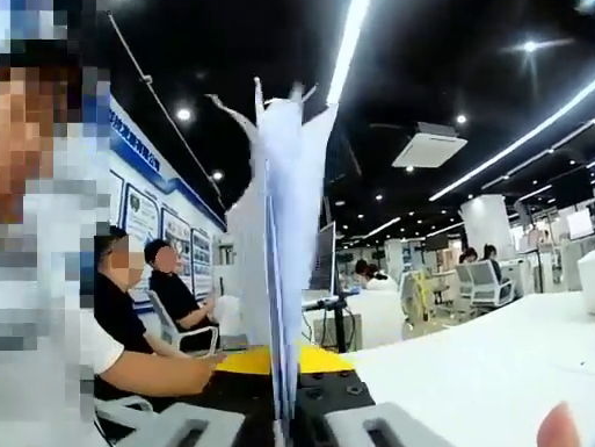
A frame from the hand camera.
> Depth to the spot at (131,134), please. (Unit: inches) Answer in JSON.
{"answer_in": 73.8}
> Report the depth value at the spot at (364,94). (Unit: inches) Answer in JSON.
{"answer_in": 94.9}
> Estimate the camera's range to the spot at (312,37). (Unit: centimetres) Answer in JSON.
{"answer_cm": 168.5}
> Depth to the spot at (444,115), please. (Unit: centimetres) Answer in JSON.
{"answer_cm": 262.7}
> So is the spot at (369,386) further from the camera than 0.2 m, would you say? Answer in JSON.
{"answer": true}
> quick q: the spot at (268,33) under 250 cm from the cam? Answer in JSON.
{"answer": true}
